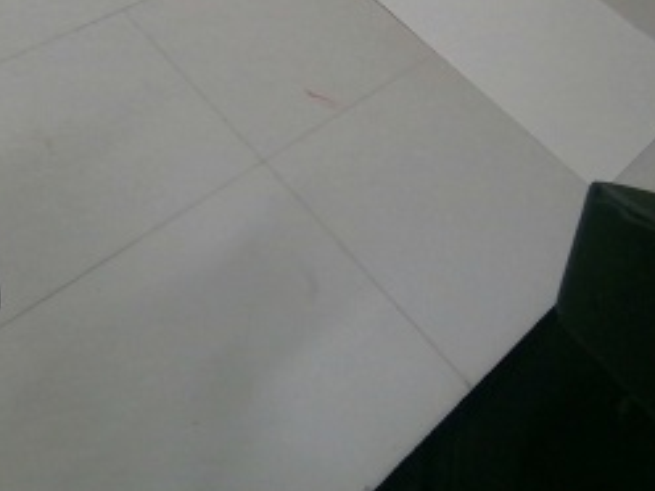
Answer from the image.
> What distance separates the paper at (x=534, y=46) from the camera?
286 millimetres.
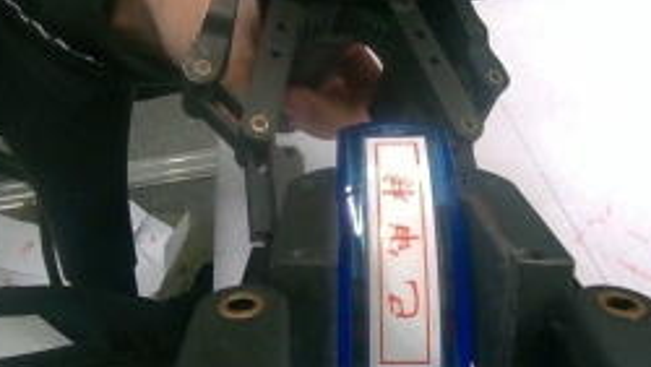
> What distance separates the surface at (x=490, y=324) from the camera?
81 millimetres.
